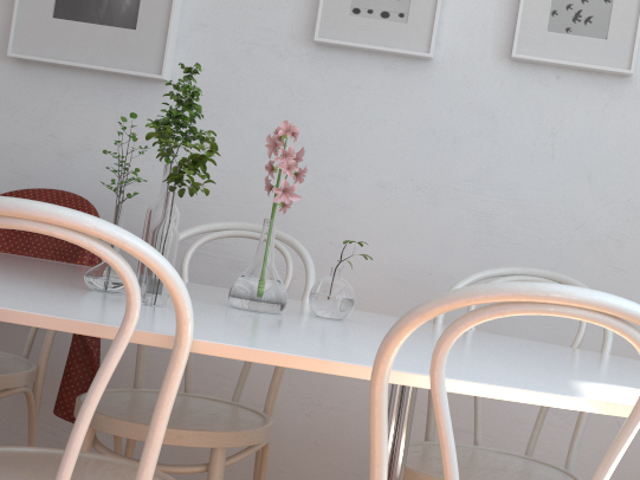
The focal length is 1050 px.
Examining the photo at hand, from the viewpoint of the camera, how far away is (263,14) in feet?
9.21

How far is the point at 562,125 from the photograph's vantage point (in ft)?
8.75

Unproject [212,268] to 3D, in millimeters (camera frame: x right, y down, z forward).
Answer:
(-282, 77, 2823)

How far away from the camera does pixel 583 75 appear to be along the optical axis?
2657 millimetres

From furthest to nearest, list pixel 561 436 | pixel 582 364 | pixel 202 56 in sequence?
pixel 202 56 > pixel 561 436 > pixel 582 364

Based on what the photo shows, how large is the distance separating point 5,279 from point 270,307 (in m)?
0.44

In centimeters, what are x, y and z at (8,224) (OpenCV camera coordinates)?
(-36, -2, 125)

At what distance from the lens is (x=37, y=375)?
2511mm

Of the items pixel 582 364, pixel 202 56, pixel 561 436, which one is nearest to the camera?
pixel 582 364

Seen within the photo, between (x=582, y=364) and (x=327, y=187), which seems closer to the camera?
(x=582, y=364)

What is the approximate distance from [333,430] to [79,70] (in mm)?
1177

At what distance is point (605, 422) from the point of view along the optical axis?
2637mm

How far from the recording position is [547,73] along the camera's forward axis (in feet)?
8.77

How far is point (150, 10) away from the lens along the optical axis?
2.81m

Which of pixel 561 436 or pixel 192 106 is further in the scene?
pixel 561 436

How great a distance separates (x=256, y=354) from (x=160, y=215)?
565 mm

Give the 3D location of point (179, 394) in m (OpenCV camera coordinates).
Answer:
(-0.32, 0.35, 2.41)

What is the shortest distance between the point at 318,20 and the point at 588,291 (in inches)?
68.9

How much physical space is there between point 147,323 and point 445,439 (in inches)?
18.6

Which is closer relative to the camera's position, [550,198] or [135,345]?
[550,198]

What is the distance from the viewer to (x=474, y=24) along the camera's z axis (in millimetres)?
2708

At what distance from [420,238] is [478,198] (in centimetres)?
18

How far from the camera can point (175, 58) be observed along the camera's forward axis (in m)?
2.85
